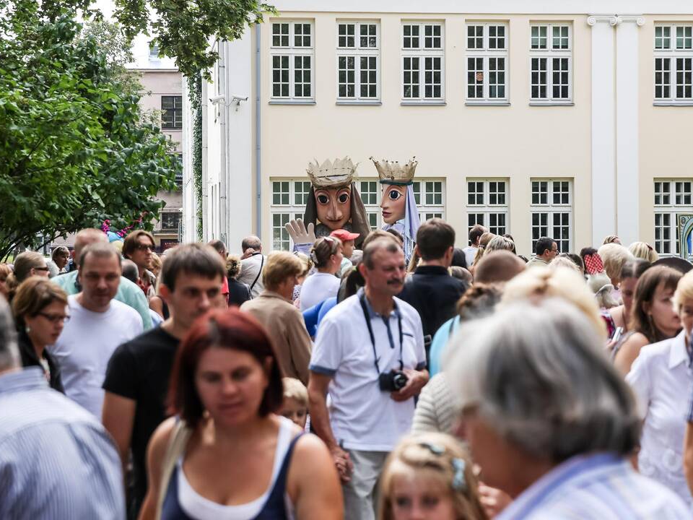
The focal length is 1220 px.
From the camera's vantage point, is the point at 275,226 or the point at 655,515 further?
the point at 275,226

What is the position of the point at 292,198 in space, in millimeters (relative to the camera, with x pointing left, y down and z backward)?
(1319, -1496, -29804)

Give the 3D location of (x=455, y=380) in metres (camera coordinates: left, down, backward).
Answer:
(-0.19, 0.21, -2.10)

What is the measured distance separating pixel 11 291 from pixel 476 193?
2166cm

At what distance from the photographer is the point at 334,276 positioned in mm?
9664

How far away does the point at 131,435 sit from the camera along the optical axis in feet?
15.6

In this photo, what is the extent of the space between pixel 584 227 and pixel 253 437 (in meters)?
27.4

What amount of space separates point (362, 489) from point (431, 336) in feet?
4.20

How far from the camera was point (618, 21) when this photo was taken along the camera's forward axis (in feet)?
98.0

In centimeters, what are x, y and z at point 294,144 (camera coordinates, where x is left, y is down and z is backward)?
(126, -283, -2965)

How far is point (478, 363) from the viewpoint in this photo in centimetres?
202

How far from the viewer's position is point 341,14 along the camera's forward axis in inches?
1162

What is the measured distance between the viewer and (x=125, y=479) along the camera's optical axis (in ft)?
16.1

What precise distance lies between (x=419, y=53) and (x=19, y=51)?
15.3m

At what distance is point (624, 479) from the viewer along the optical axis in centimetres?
202

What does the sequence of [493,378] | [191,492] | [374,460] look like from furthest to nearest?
[374,460]
[191,492]
[493,378]

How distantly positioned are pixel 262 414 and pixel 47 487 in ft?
2.70

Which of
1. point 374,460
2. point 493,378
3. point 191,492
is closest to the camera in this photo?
point 493,378

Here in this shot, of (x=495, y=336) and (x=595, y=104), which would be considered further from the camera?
(x=595, y=104)

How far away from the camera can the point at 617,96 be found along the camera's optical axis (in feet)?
98.8

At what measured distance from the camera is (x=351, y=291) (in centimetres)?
756

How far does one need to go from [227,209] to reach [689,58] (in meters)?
12.1
